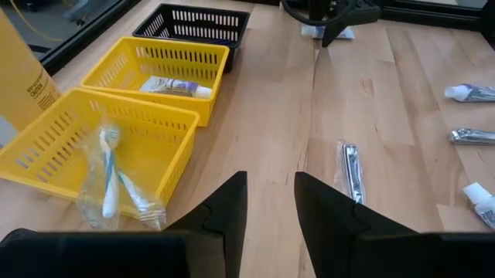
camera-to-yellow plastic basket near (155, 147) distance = 29.2 centimeters.
